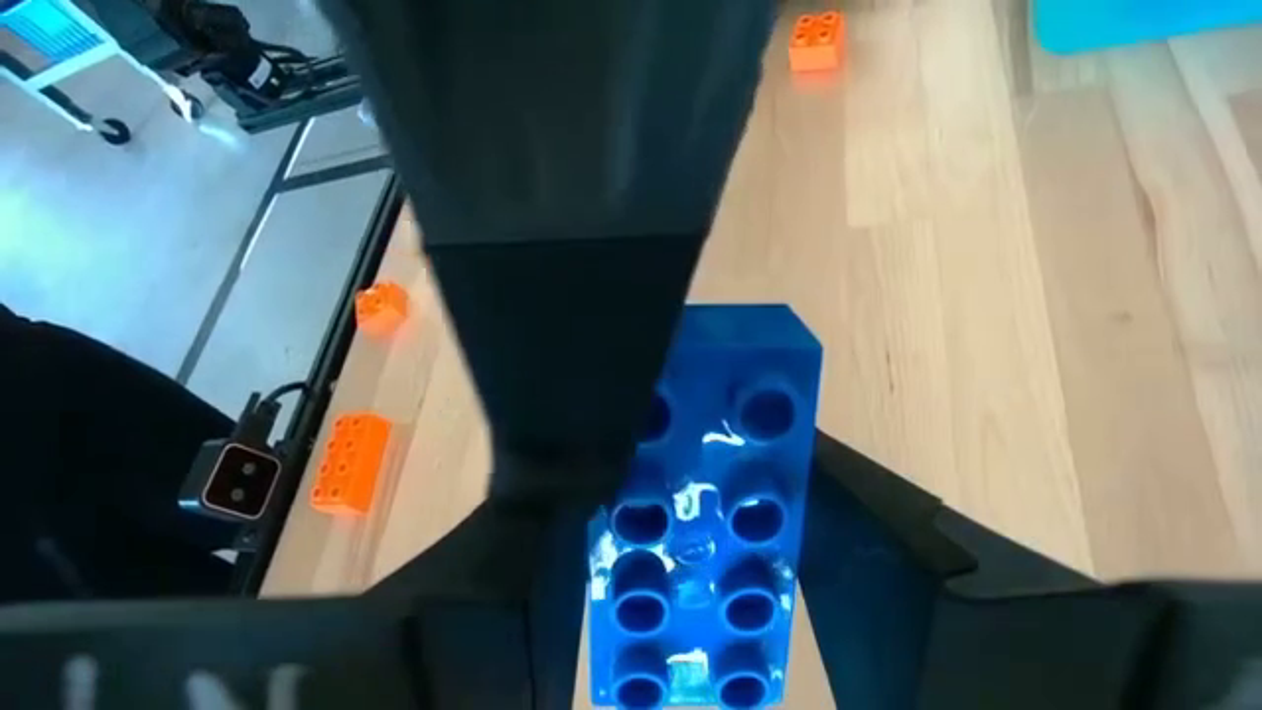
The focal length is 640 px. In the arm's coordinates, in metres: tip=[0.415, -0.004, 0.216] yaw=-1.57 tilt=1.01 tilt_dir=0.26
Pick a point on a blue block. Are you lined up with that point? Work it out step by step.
Blue block: at (702, 523)
Where the gripper would land, going straight down: (688, 460)
Offset right in the image ≈ 0.004 m
Offset up in the image ≈ -0.015 m
Image right, in the arm's axes = (cos(yaw), sin(yaw)) = (cos(-1.57), sin(-1.57)) = (0.001, -1.000)
Image up, in the arm's axes = (-sin(yaw), cos(yaw)) = (1.000, 0.001)
Move = offset right × image right + offset up × image up = 0.004 × (0.001, -1.000) + (-0.015) × (1.000, 0.001) = (-0.015, -0.004) m
New position = tip + move = (0.415, -0.004) + (-0.015, -0.004) = (0.400, -0.008) m
Distance to move = √((-0.015)² + (-0.004)²) = 0.016 m
Lined up (within 0.02 m)? 0.016 < 0.02, so yes
